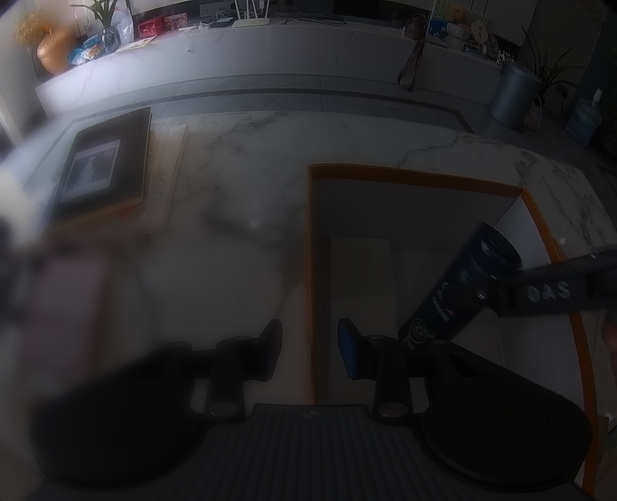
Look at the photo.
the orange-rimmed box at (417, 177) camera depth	21 centimetres
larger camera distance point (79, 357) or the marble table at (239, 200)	the marble table at (239, 200)
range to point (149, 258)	28 centimetres
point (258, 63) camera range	128 centimetres
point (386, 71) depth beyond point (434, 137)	89 centimetres
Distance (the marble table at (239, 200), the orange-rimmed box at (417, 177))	20 centimetres
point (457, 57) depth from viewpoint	117 centimetres
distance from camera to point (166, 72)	125 centimetres
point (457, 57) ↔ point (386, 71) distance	45 centimetres
